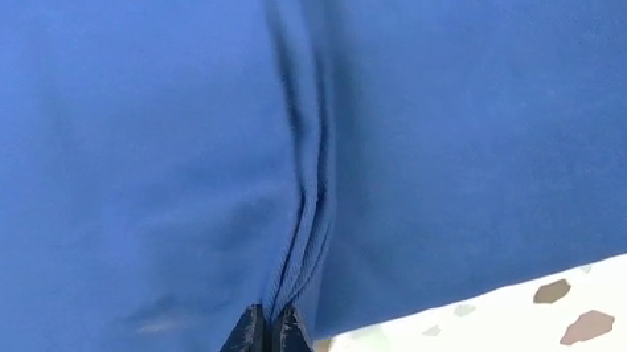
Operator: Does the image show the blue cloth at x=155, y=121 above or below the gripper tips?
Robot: In the image, the blue cloth at x=155, y=121 is above the gripper tips.
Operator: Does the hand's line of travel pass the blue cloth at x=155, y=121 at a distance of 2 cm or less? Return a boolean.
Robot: false
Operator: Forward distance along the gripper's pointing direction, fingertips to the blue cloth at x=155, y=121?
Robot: 7 cm ahead.
